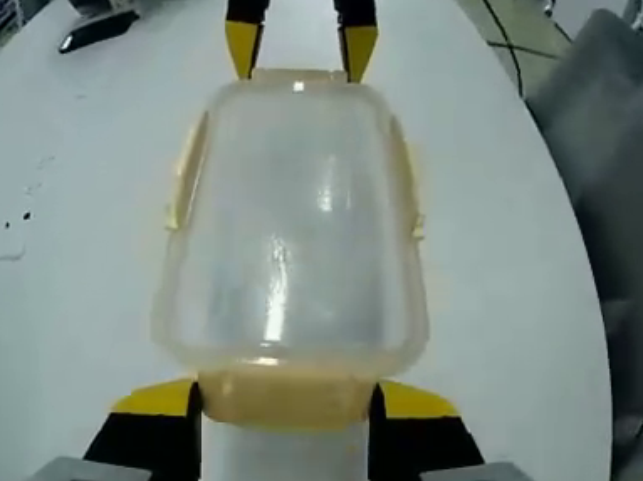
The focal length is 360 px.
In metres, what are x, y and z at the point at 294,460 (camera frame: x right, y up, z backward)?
(-0.014, -0.145, -0.201)

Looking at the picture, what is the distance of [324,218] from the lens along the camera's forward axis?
19.0cm

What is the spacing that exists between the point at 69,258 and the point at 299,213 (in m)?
0.241

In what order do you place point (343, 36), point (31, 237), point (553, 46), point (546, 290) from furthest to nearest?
1. point (553, 46)
2. point (31, 237)
3. point (546, 290)
4. point (343, 36)

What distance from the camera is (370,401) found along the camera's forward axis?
0.355 feet

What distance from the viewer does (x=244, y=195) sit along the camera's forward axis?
19.0 cm

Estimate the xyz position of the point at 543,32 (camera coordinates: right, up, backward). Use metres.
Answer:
(1.844, 1.614, -2.081)

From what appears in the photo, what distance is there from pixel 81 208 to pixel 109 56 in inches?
13.06

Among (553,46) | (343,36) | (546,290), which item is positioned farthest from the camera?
(553,46)

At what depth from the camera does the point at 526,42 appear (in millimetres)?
1970

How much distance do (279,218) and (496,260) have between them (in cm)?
18.8

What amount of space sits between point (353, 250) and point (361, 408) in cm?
9.4

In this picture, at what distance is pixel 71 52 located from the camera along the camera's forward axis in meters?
0.485

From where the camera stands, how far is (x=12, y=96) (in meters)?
0.436

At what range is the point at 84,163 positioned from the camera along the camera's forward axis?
0.332m

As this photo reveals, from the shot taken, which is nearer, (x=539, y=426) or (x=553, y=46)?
(x=539, y=426)

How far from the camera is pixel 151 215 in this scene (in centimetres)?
29.5

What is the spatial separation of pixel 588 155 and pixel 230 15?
1.280 ft

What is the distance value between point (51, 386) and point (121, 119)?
0.313 metres

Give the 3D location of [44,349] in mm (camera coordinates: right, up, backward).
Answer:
(-237, -101, -230)

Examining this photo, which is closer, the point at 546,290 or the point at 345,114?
the point at 345,114

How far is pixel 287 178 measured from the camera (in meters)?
0.194

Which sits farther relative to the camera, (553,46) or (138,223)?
(553,46)
